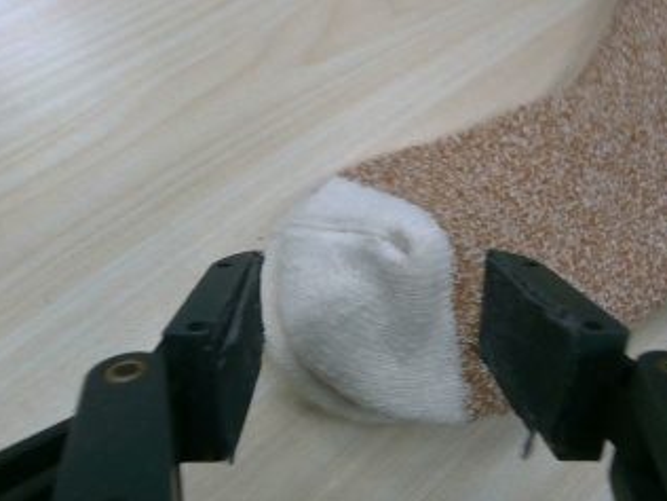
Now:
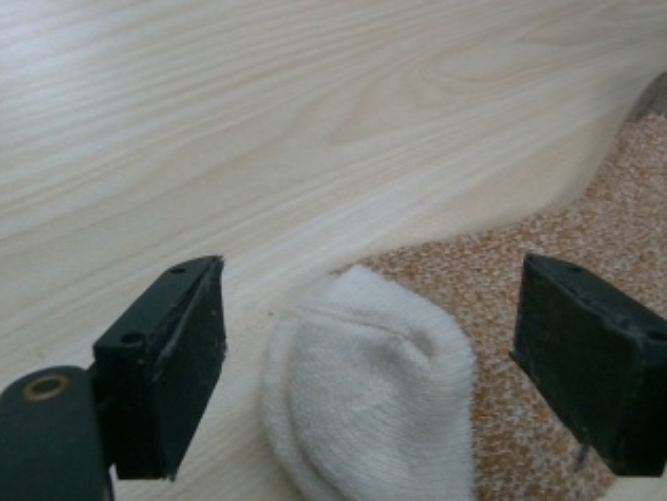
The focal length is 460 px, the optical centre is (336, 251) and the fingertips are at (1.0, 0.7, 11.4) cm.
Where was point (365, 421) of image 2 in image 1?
[351, 322]
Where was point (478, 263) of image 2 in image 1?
[459, 162]
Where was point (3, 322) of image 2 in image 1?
[8, 274]
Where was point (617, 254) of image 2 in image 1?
[606, 137]
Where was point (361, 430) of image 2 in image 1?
[350, 330]
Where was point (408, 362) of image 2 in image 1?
[387, 261]
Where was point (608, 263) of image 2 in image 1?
[597, 147]
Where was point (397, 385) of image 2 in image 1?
[380, 285]
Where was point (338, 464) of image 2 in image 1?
[330, 363]
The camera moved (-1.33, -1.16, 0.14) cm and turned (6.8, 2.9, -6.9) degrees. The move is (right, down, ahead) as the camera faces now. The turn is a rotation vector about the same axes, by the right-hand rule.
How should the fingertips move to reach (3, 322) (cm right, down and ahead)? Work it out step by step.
In image 1: (8, 274)
Lens distortion: small
Without the rotation = (8, 274) rotated by (-6.8, -2.9, 6.9) degrees = (-35, 288)
Parallax in x = -35 − 3 = -38 px
Pixels from centre = -35 − 336 = -371 px
Depth = (focal length × move right − pixels from centre × move ahead) / parallax = (460 × (-1.33) − (-371) × 0.14) / (-38) = (-611.8 − (-51.94)) / (-38) = -559.86 / (-38) = 14.7 cm
Right of the camera ≈ -10.8 cm
Down from the camera ≈ 2.3 cm
Offset = (right, down, depth) − fingertips = (-10.8, 2.3, 14.7) − (1.0, 0.7, 11.4) = (-11.8, 1.6, 3.3) cm
Between the fingers? no
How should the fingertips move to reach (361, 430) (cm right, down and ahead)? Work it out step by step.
In image 1: (350, 330)
Lens distortion: small
Without the rotation = (350, 330) rotated by (-6.8, -2.9, 6.9) degrees = (314, 387)
Parallax in x = 314 − 361 = -47 px
Pixels from centre = 314 − 336 = -22 px
Depth = (focal length × move right − pixels from centre × move ahead) / parallax = (460 × (-1.33) − (-22) × 0.14) / (-47) = (-611.8 − (-3.08)) / (-47) = -608.72 / (-47) = 13.0 cm
Right of the camera = (x − centre x) × depth / focal length = (361 − 336) × 13.0 / 460 = 0.7 cm
Down from the camera = (y − centre y) × depth / focal length = (430 − 251) × 13.0 / 460 = 5.1 cm
Offset = (right, down, depth) − fingertips = (0.7, 5.1, 13.0) − (1.0, 0.7, 11.4) = (-0.3, 4.4, 1.6) cm
Between the fingers? no
